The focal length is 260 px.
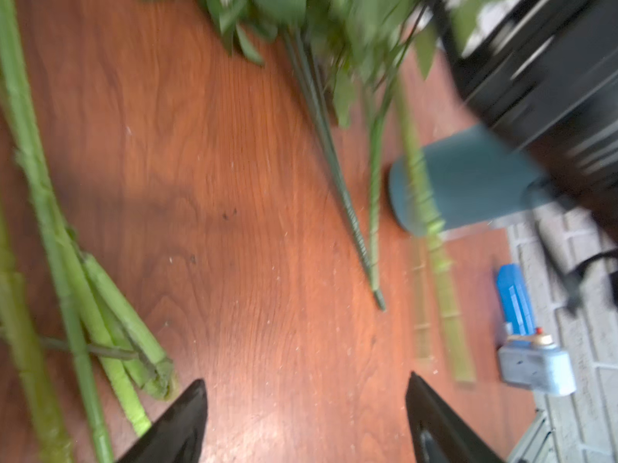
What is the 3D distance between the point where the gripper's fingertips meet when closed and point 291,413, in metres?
0.111

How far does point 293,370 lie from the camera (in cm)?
18.8

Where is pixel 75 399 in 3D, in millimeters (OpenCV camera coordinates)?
(-104, 70, 113)

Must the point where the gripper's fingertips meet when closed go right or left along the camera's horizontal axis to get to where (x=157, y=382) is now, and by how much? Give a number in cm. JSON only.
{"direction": "left", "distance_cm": 7.3}

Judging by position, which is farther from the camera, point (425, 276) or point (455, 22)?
point (425, 276)

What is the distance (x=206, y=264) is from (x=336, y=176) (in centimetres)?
14.7

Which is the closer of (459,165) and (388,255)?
(459,165)

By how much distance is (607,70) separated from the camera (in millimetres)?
84

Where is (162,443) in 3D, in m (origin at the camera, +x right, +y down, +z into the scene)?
(-0.037, 0.050, 0.064)

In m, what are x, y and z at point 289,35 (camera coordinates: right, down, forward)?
(-0.018, -0.168, 0.244)

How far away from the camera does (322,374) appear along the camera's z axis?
0.204 meters

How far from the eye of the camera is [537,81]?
3.68 inches

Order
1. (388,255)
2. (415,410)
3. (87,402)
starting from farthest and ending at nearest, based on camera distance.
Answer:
(388,255), (87,402), (415,410)

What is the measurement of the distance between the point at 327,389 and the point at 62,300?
0.584ft

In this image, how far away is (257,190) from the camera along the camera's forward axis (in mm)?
196

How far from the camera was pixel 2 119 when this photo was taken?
0.382ft

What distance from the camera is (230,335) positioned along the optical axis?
0.163 m

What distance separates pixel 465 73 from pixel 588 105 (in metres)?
0.046

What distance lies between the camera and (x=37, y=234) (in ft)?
0.380

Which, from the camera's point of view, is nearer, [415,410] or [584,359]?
[415,410]

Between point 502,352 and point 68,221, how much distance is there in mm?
609

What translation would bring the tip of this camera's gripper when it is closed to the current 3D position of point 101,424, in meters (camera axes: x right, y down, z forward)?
(-0.088, 0.023, 0.016)

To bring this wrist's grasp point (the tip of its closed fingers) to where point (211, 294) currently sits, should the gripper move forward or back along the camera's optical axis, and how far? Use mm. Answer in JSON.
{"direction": "forward", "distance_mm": 67}

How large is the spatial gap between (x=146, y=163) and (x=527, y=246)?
82.5cm

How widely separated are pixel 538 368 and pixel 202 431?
21.67 inches

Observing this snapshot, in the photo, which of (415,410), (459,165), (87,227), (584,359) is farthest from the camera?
(584,359)

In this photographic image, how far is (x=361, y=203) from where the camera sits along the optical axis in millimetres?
279
